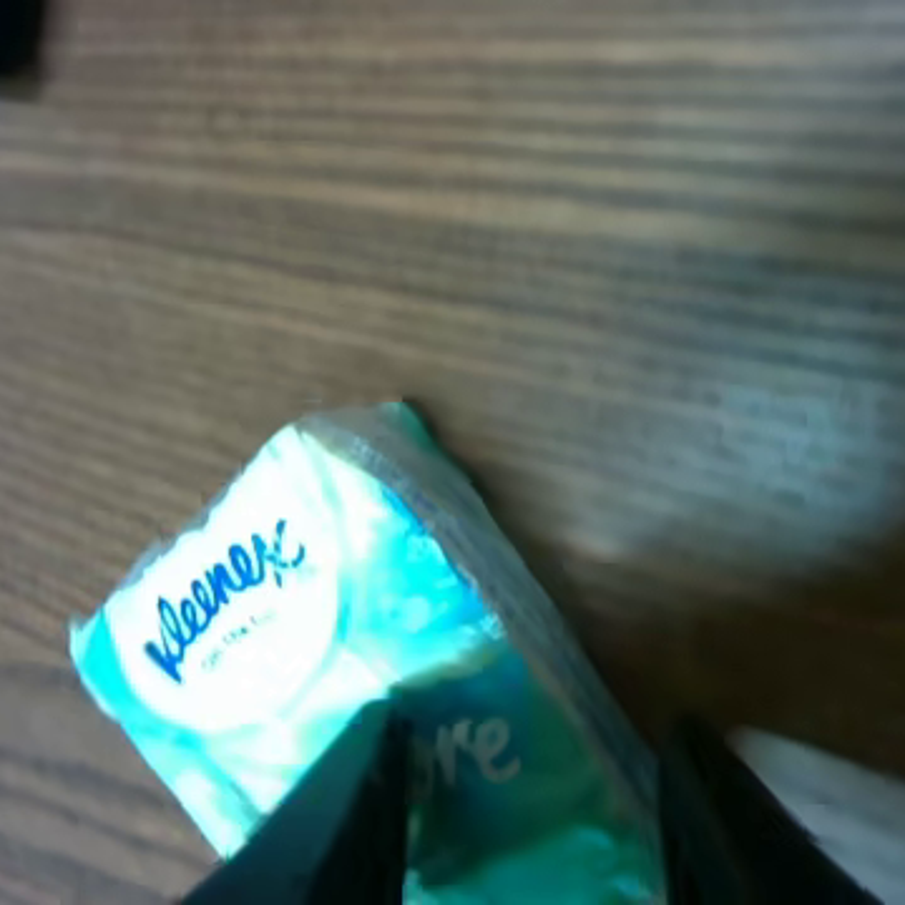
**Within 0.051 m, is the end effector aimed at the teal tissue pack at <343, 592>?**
yes

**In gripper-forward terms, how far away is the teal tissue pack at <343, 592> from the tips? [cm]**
0.6 cm

